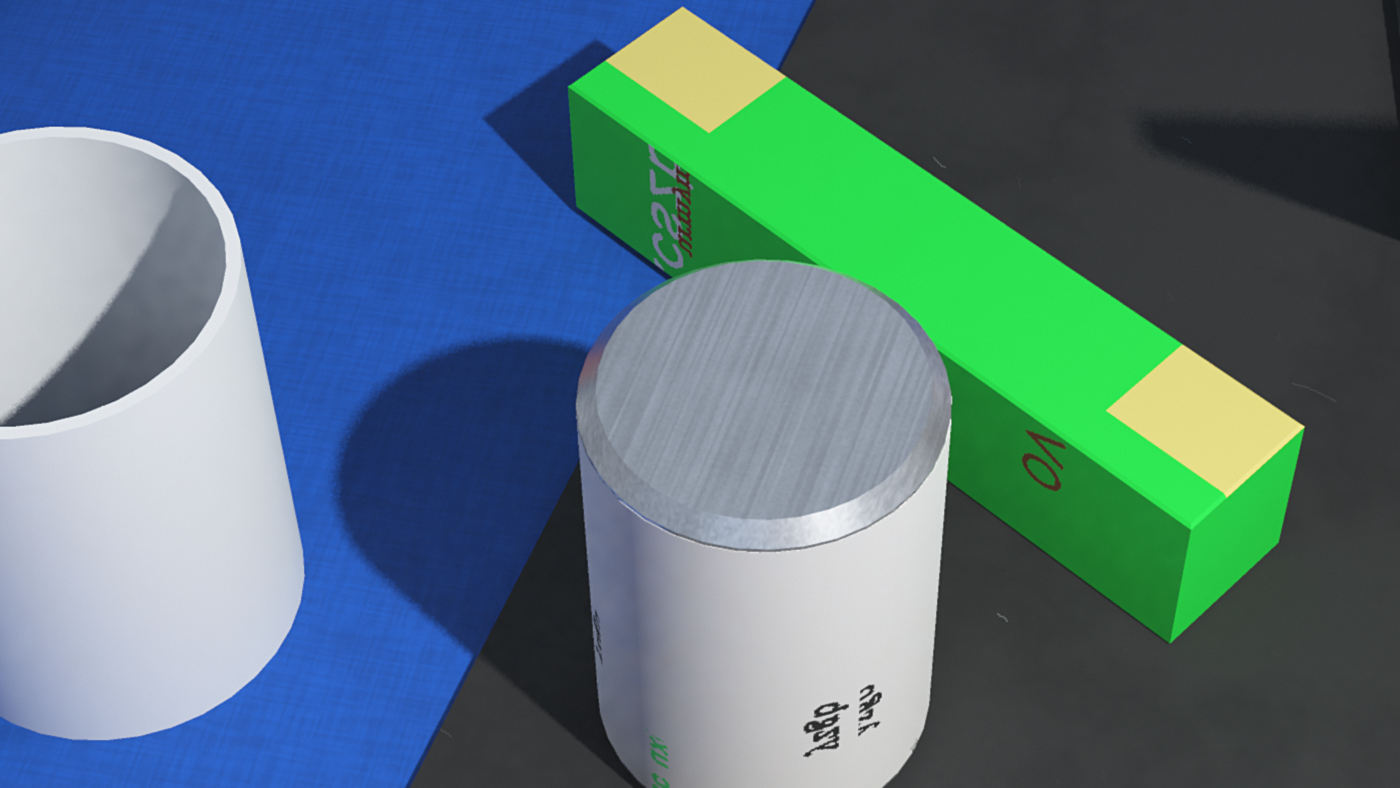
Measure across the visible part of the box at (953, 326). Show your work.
Actual size ≈ 20.1 cm
Edge pixels: (599, 65), (1263, 554)
Size in pixels = √((1263 − 599)² + (554 − 65)²) = 825 px
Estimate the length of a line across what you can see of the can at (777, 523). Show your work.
Actual size ≈ 7.1 cm
Edge pixels: (585, 523), (942, 523)
Size in pixels = 942 − 585 = 357 px
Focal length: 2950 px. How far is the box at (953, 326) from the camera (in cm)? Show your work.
Depth = focal length × actual size ÷ size in pixels = 2950 × 20.1 ÷ 825 = 71.9 cm
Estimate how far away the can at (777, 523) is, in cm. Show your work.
Depth = focal length × actual size ÷ size in pixels = 2950 × 7.1 ÷ 357 = 58.7 cm
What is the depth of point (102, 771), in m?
0.657
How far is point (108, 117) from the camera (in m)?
0.788
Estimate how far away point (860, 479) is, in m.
0.563
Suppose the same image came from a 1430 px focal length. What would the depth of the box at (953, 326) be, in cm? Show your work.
Depth = focal length × actual size ÷ size in pixels = 1430 × 20.1 ÷ 825 = 34.8 cm
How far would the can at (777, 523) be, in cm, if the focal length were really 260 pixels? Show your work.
Depth = focal length × actual size ÷ size in pixels = 260 × 7.1 ÷ 357 = 5.2 cm
